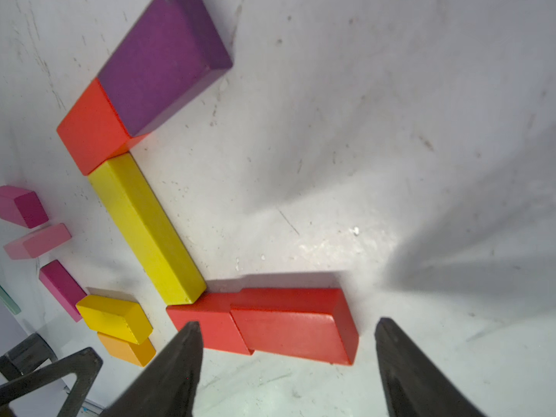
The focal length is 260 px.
- Is the pink block located at x=57, y=279 still farther away than 0.3 m along the line the tool tip is pointing? Reply YES or NO.
- NO.
- How far apart are the fingertips and the red block located at x=300, y=323? Tell me briefly.
- Roughly 0.024 m.
- I'm the arm. In my wrist camera, how far is the dark purple block located at x=169, y=58 above or below where I'm pointing? Tell me briefly.
- Moving 0.085 m up aligns it.
- To point the jaws dead-on at the yellow block located at x=120, y=186, how much should they move horizontally and vertically in the tool frame? Tell me briefly.
- 0.090 m to the left and 0.026 m up, roughly.
- How much left-right adjustment before the fingers are lined up with the dark purple block located at x=169, y=58? Reply in plain English.
- 0.043 m to the left to line up with the dark purple block located at x=169, y=58.
- Determine if the end effector, advanced 0.07 m along its pointing direction, would still be short of the dark purple block located at x=169, y=58. Reply YES or NO.
- NO.
- What lateral correction lines the TCP up with the pink block located at x=57, y=279? Tell me briefly.
- My estimate is 0.237 m to the left.
